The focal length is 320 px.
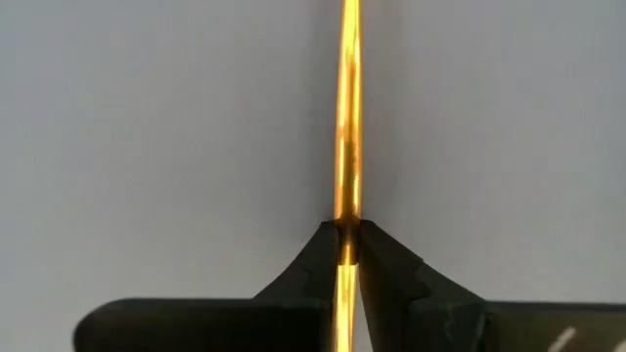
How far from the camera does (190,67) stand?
101 millimetres

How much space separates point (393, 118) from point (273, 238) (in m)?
0.059

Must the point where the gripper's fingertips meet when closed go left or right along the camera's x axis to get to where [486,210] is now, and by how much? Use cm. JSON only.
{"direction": "right", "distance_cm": 5.0}

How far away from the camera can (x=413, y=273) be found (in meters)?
0.069

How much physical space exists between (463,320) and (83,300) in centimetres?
14.1

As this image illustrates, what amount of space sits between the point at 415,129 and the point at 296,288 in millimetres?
68

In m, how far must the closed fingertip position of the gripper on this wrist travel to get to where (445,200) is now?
0.037

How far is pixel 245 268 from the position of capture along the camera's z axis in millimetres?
118

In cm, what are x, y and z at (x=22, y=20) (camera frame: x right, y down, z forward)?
(-9.2, -5.0, 9.9)

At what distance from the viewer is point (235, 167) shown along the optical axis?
0.109m

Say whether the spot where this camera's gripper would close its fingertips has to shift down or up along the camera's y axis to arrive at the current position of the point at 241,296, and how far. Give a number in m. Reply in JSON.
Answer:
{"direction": "down", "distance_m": 0.026}

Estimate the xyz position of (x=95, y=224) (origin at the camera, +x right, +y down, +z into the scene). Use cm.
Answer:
(-8.1, 1.7, 11.5)

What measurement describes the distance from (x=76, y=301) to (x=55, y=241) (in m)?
0.026

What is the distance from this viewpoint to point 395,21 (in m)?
0.097

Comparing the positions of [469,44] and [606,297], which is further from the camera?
[606,297]

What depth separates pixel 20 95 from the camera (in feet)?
0.342

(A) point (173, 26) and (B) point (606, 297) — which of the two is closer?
(A) point (173, 26)

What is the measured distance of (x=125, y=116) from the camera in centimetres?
10.5

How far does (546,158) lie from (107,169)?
5.96 inches

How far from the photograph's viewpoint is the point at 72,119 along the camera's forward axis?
10.6 cm

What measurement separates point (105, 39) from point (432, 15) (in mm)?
103

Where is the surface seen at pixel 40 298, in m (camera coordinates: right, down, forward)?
(-0.108, 0.047, 0.123)

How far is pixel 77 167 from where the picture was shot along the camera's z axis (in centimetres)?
11.0

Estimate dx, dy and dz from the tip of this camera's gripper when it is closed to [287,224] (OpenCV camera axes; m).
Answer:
(-0.020, -0.003, 0.004)
